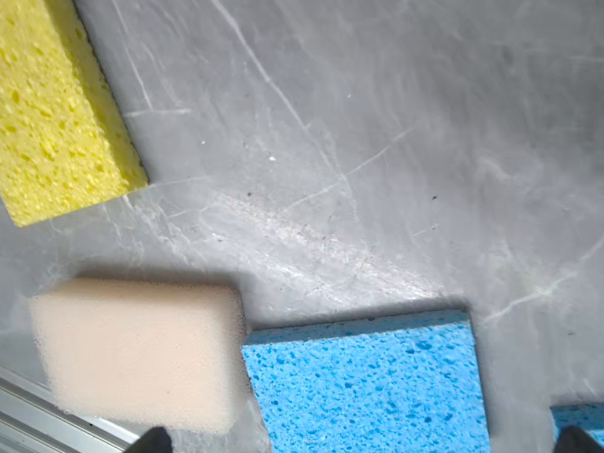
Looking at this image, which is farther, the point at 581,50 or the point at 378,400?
the point at 378,400

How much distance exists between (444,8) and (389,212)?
85mm

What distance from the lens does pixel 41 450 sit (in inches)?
12.62

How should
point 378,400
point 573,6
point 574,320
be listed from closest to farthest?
point 573,6, point 574,320, point 378,400

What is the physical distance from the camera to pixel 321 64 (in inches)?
6.96

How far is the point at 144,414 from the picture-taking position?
23.6 centimetres

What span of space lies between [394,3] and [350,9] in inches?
0.74

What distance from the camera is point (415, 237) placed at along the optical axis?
18.3 cm

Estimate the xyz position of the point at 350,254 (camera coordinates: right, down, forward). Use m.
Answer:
(0.026, 0.013, 0.197)

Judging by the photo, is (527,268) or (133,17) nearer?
(527,268)

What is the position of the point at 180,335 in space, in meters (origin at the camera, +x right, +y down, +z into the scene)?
(-0.060, 0.052, 0.213)

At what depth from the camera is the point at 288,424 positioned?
22.2 centimetres

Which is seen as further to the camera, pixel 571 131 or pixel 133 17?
pixel 133 17

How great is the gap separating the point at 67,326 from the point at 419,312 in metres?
0.191

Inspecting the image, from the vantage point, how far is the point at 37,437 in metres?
0.319

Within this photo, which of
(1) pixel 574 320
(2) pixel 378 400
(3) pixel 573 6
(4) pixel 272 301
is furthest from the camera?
(4) pixel 272 301

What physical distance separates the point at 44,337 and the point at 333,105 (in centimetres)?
19.9

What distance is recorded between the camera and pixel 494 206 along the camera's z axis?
167 mm

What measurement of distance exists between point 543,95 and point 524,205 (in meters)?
0.045

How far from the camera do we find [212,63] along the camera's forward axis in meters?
0.194

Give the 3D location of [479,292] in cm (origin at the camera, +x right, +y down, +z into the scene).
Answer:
(8.8, 3.0, 18.0)

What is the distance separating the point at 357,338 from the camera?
0.193 m

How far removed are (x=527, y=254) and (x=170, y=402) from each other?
0.200 m
